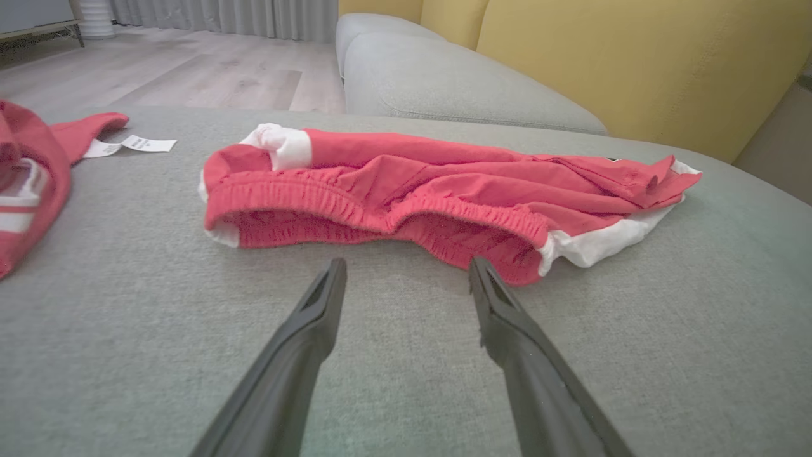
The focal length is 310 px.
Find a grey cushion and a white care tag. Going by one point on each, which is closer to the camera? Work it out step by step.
Grey cushion: pixel (415, 77), depth ≈ 69.1 cm
White care tag: pixel (144, 145), depth ≈ 24.9 cm
Compare the depths: 24.9 < 69.1
Closer: white care tag
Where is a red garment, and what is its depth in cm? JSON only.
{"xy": [534, 221], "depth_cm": 15.7}
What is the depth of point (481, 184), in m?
0.183
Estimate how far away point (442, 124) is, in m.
0.390
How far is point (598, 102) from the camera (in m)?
0.783
